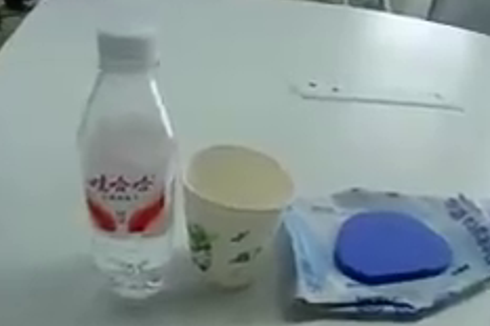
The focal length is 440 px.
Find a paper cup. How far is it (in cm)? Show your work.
Pixel: (236, 186)
Edge pixels: (204, 273), (252, 150)
Size in the image = √((252 - 204)² + (273 - 150)²) = 132 px
True size ≈ 9.1 cm
Distance = focal length · true size / size in the image = 440 · 9.1 / 132 = 30.3 cm
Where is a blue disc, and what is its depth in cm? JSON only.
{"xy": [385, 247], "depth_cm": 35.5}
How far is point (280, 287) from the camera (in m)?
0.320
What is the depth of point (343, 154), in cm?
48.5
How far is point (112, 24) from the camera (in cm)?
74.1
